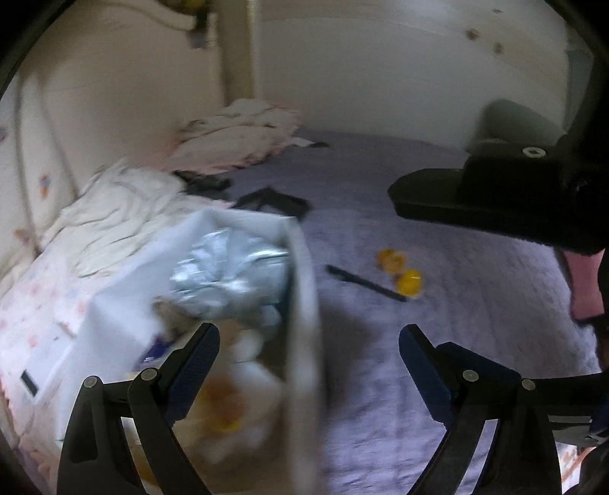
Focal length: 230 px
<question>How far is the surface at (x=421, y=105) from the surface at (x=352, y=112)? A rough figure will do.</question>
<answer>35 cm</answer>
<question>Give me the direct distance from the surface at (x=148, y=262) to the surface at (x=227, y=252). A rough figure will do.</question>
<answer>9 cm</answer>
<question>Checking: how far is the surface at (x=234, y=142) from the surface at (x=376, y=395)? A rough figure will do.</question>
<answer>71 cm</answer>
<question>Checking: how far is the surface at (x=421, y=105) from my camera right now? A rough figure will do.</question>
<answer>86 cm</answer>
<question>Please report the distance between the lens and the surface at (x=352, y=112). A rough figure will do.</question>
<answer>97 cm</answer>
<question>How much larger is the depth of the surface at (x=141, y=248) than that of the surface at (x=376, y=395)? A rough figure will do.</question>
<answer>9 cm</answer>
